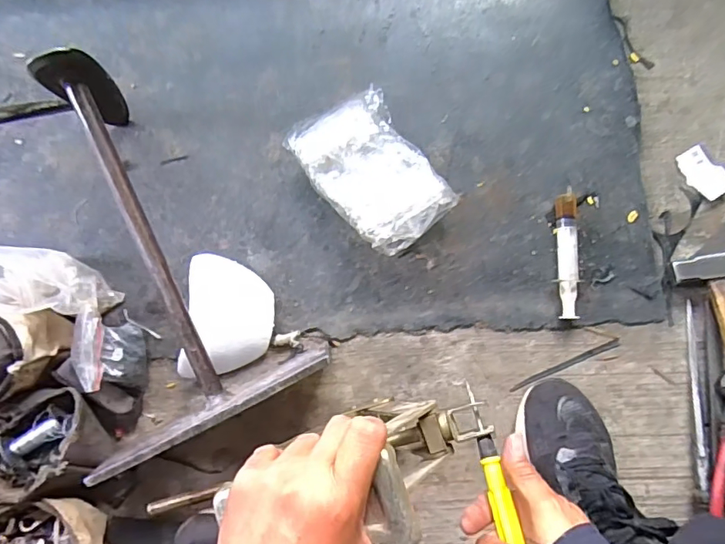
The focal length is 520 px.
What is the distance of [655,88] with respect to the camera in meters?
0.585

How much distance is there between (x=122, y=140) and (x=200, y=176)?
0.095 metres

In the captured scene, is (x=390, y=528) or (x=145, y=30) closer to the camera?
(x=390, y=528)

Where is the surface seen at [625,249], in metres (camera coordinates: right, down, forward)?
(0.288, -0.025, 0.566)

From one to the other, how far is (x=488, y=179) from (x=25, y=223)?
19.94 inches

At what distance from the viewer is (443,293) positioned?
566mm

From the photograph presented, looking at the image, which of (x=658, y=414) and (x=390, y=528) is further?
(x=658, y=414)

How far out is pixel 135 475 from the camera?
0.539 m

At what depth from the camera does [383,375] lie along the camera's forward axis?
0.562 meters

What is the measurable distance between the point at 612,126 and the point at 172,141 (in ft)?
1.600

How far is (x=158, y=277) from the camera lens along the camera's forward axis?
48.5 centimetres

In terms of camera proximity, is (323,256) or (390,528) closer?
(390,528)

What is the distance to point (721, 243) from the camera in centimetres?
56.5

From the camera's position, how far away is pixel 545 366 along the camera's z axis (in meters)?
0.563

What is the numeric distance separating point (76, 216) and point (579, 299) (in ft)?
1.822

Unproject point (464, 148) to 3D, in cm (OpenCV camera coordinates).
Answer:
(11.4, -13.8, 58.0)

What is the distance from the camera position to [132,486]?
539 millimetres

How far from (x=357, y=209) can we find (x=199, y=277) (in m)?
0.181

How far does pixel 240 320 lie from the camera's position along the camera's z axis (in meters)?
0.540

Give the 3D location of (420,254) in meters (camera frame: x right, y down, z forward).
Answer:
(0.064, -0.019, 0.569)

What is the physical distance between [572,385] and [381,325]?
210mm
